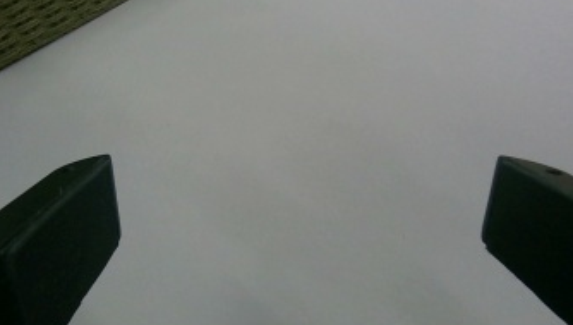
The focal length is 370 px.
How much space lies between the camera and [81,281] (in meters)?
0.07

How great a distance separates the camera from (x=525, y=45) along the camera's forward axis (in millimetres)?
317

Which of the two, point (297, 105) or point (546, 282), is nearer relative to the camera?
point (546, 282)

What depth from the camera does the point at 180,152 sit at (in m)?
0.28

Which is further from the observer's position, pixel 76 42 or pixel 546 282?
pixel 76 42

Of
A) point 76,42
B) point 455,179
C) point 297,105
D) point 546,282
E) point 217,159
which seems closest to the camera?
point 546,282

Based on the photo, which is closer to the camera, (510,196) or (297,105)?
(510,196)

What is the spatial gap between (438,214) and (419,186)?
0.02 metres

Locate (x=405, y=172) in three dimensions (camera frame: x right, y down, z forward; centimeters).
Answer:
(7.9, 0.7, 25.4)

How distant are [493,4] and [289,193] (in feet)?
0.89

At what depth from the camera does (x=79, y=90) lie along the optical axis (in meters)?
0.33

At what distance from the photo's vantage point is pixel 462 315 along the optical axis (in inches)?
7.95

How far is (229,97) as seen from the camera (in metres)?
0.31

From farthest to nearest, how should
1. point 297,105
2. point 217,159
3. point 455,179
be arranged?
1. point 297,105
2. point 217,159
3. point 455,179

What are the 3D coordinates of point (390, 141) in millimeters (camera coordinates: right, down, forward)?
(73, -15, 269)

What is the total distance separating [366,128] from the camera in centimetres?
27.8

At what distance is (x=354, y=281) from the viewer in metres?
0.21

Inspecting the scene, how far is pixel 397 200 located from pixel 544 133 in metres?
0.12

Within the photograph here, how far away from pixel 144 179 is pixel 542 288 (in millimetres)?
242

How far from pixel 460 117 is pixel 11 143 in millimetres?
356

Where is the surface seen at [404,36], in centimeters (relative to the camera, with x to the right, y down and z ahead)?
(10.4, -11.1, 33.4)

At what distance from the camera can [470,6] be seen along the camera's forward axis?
353mm

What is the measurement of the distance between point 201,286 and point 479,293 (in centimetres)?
15.4
